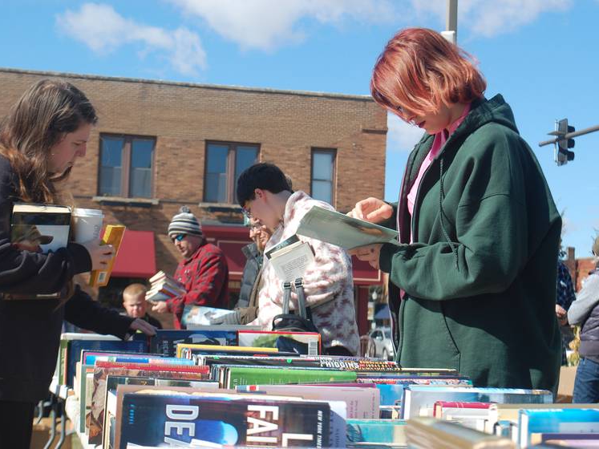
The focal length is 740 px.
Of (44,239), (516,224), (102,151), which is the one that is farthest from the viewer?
(102,151)

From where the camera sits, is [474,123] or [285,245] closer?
[474,123]

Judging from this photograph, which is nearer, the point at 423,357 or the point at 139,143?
the point at 423,357

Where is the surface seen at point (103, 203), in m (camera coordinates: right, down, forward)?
(-5.60, -0.61, 21.08)

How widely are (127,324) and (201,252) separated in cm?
262

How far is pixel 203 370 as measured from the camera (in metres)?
1.86

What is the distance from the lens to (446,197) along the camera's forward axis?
2147mm

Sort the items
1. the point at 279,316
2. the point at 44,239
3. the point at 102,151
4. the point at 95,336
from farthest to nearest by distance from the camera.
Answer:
the point at 102,151
the point at 95,336
the point at 279,316
the point at 44,239

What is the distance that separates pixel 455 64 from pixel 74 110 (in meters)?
1.30

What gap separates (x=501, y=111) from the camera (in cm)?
221

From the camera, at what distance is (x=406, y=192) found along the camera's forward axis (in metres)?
2.48

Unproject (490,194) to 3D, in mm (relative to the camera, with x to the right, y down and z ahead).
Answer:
(520, -82, 2021)

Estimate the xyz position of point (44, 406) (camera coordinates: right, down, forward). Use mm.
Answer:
(-2514, 1790, 7260)

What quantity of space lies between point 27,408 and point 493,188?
160 centimetres

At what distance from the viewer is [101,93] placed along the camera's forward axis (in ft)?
69.6

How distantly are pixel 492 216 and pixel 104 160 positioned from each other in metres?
20.3

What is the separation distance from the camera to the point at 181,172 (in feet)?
70.9

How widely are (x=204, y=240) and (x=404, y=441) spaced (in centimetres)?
523

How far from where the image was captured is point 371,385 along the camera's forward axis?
1613mm

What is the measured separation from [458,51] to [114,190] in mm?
20021

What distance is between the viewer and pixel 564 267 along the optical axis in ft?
20.3

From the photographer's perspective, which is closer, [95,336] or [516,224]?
[516,224]

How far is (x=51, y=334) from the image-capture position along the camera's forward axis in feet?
7.93
